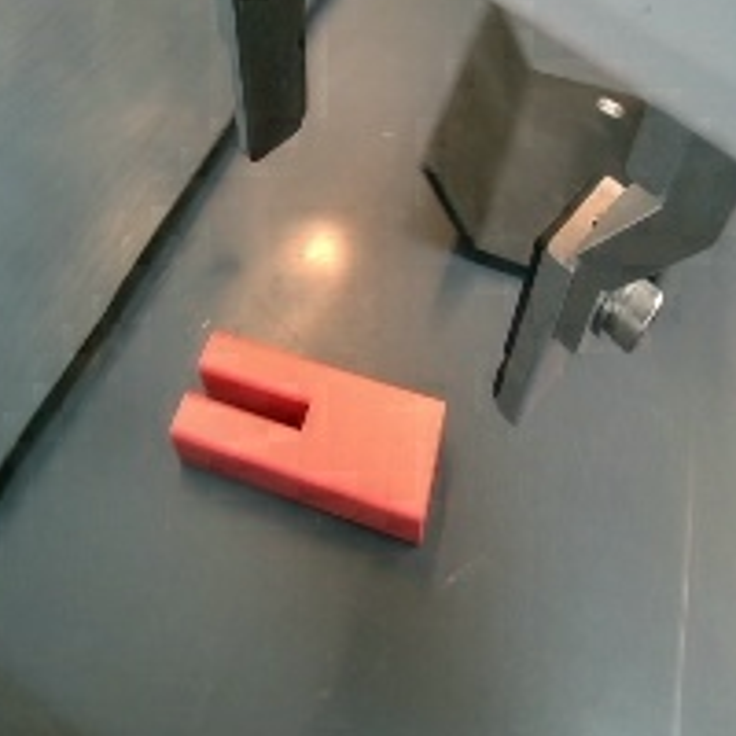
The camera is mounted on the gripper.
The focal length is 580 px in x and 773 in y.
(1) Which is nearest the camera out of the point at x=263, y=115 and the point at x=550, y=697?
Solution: the point at x=263, y=115
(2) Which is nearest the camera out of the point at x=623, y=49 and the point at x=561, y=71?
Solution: the point at x=623, y=49
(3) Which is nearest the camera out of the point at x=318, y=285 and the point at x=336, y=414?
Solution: the point at x=336, y=414
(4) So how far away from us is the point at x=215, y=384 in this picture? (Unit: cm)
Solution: about 23.7 centimetres
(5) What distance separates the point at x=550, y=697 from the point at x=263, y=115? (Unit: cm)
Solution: about 16.2 centimetres
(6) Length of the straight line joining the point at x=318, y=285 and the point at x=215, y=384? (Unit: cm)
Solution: about 6.4 centimetres
